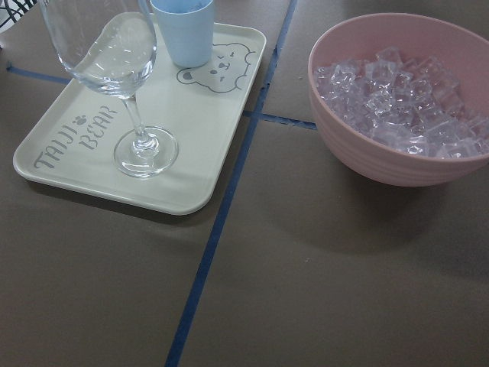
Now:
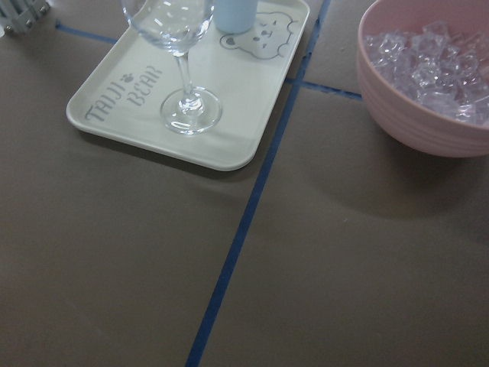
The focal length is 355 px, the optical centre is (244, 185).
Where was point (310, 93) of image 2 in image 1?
[269, 126]
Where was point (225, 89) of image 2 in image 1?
[181, 126]
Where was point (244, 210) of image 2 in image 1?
[202, 256]
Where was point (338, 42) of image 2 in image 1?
[296, 71]
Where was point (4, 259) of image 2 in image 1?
out of view
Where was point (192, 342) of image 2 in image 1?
out of view
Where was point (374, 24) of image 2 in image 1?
[327, 54]
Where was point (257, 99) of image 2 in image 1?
[214, 135]
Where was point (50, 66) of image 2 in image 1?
out of view
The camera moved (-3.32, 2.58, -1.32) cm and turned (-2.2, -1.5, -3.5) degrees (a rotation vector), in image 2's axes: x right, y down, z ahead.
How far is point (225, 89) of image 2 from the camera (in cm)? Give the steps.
Same point in image 1: (181, 126)
Lens distortion: small
With the camera's turn undone = (181, 126) rotated by (2.2, 1.5, 3.5) degrees = (194, 109)
Disparity in x = 194 − 225 = -31 px
Pixels from centre = 194 − 244 = -50 px
Depth = (focal length × move right − pixels from centre × move ahead) ÷ disparity = (355 × (-3.32) − (-50) × (-1.32)) ÷ (-31) = (-1178.6 − 66) ÷ (-31) = -1244.6 ÷ (-31) = 40.1 cm
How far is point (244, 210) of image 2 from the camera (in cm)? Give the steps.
Same point in image 1: (202, 256)
Lens distortion: small
With the camera's turn undone = (202, 256) rotated by (2.2, 1.5, 3.5) degrees = (208, 239)
Disparity in x = 208 − 244 = -36 px
Pixels from centre = 208 − 244 = -36 px
Depth = (focal length × move right − pixels from centre × move ahead) ÷ disparity = (355 × (-3.32) − (-36) × (-1.32)) ÷ (-36) = (-1178.6 − 47.52) ÷ (-36) = -1226.12 ÷ (-36) = 34.1 cm
